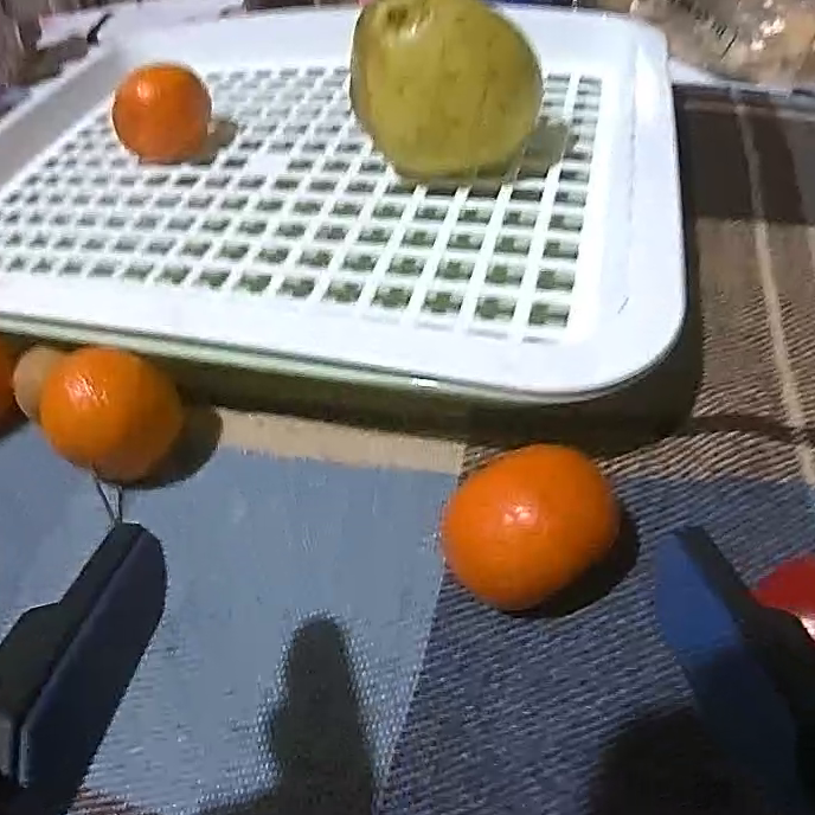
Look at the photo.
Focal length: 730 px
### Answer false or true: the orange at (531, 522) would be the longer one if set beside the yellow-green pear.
false

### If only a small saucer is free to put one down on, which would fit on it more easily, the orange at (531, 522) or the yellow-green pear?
the orange

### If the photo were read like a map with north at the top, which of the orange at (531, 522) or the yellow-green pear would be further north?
the yellow-green pear

